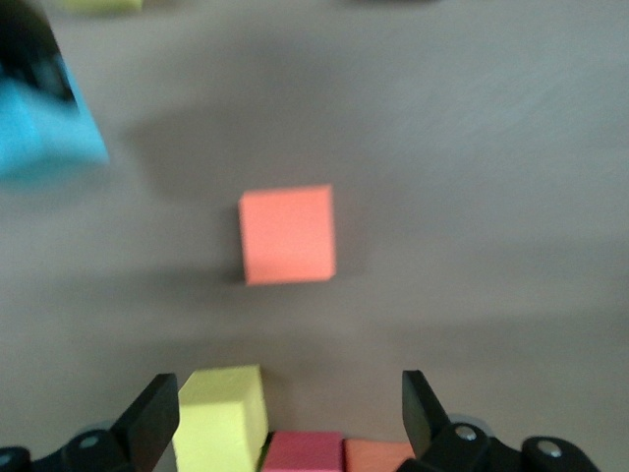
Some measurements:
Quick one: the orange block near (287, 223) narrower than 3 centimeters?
no
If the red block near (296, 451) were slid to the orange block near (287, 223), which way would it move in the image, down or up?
up
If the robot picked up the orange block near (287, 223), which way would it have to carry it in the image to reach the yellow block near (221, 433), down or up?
down
